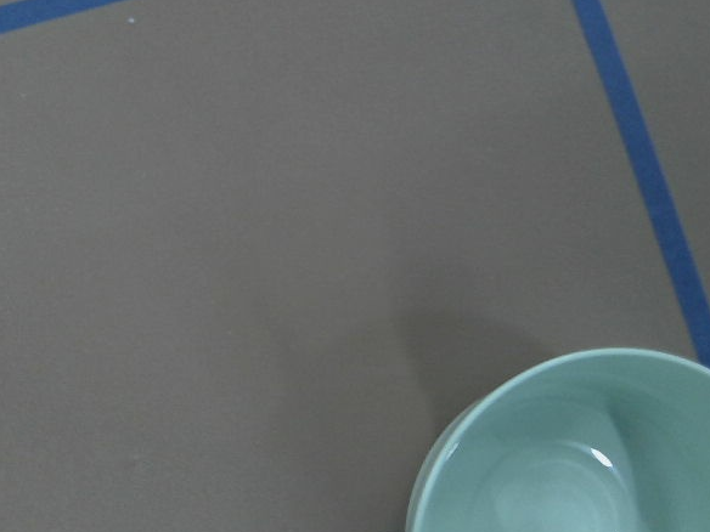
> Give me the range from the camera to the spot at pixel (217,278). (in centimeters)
18.9 cm
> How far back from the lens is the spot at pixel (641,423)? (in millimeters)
181 mm
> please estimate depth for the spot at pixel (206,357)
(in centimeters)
18.6 cm
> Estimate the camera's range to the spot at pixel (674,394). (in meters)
0.167 m
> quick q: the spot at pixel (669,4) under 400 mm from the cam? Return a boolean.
true
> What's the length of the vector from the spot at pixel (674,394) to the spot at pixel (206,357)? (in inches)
5.7 in
